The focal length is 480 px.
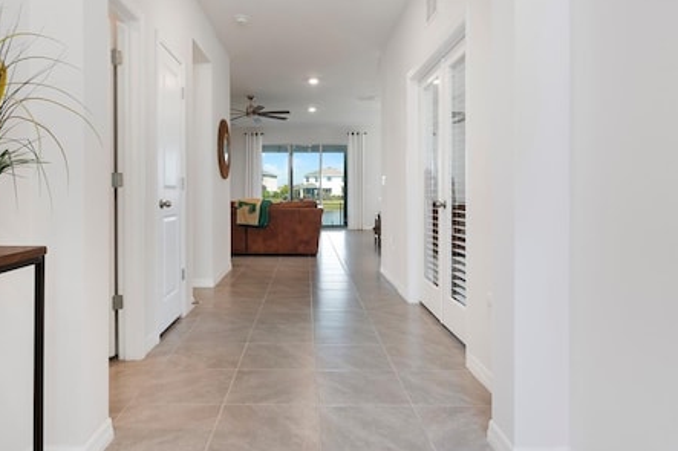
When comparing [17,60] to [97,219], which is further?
[97,219]

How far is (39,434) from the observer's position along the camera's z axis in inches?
51.4

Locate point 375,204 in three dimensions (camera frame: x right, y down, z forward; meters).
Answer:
(0.91, -0.57, 12.37)

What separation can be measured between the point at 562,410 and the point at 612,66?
1186 mm

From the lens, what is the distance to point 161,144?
10.4 feet

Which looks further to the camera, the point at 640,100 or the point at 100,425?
the point at 100,425

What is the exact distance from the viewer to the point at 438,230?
3.80 meters

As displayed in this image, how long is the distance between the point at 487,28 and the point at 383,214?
328 centimetres

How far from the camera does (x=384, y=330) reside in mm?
3491

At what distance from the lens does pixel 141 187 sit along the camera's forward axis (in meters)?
2.79

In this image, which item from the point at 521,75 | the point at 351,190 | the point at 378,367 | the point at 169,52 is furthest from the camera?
the point at 351,190

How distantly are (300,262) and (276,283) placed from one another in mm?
1731

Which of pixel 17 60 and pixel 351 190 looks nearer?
pixel 17 60

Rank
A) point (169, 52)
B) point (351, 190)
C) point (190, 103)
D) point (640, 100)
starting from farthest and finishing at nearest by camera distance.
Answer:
point (351, 190)
point (190, 103)
point (169, 52)
point (640, 100)

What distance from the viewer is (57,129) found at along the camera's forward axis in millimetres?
1570

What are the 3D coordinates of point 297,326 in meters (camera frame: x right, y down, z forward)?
(-0.32, 0.74, 3.58)

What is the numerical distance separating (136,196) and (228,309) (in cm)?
155

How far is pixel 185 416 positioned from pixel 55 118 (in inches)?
54.2

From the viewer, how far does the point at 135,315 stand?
278 centimetres

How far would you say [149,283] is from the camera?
2936 millimetres

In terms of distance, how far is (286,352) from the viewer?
3006mm

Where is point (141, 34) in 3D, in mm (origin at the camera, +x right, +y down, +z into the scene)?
(-1201, -1162, 2733)

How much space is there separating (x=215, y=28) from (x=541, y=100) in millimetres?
4072
